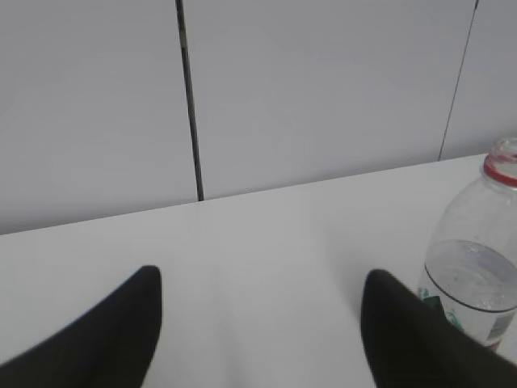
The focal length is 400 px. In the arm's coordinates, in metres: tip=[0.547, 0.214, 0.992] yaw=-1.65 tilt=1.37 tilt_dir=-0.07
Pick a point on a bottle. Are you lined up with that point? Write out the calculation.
Bottle: pixel (477, 267)
Where the gripper would land if lowered vertically: below the picture
Offset right in the picture ≈ 0.124 m
Offset up in the picture ≈ 0.091 m
Picture right, in the arm's axes = (cos(yaw), sin(yaw)) = (cos(-1.65), sin(-1.65)) = (-0.079, -0.997)
Picture up, in the arm's axes = (-sin(yaw), cos(yaw)) = (0.997, -0.079)
Move = offset right * picture right + offset up * picture up = 0.124 * (-0.079, -0.997) + 0.091 * (0.997, -0.079) = (0.081, -0.131) m
Goal = tip + move = (0.547, 0.214) + (0.081, -0.131) = (0.628, 0.083) m
Length of the move = sqrt(0.081^2 + (-0.131)^2) = 0.154 m
Lined up (within 0.02 m)? 0.154 >= 0.02, so no
